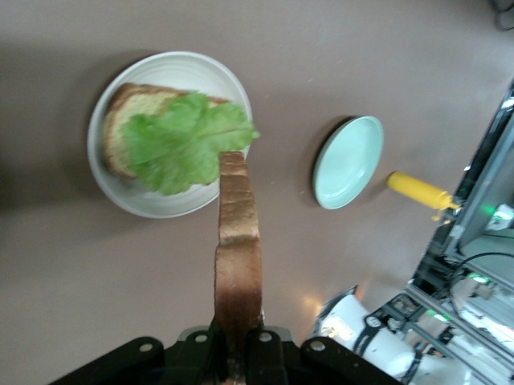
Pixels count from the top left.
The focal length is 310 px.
If a curtain were drawn across the photo starting from the right edge, would the plate at (347, 162) be hidden before the centre is?
Yes
Which way should the lettuce at (175, 144) slide to get farther from the centre of the photo, left or right?
Left
Would cropping away the right half of this picture keep the plate at (347, 162) in view?
No
